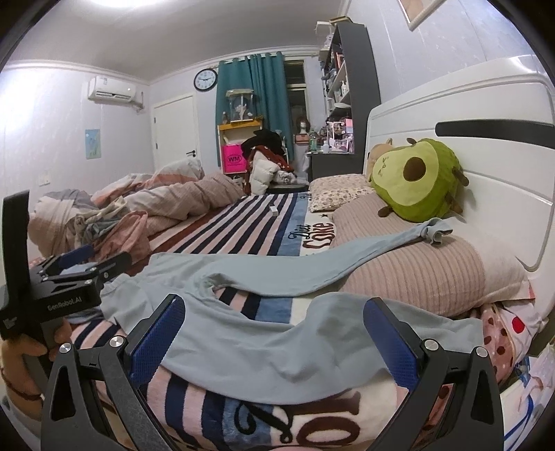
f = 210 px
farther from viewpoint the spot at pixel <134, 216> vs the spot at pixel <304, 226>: the spot at pixel <304, 226>
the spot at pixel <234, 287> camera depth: 46.8 cm
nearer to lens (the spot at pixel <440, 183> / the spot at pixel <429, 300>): the spot at pixel <429, 300>
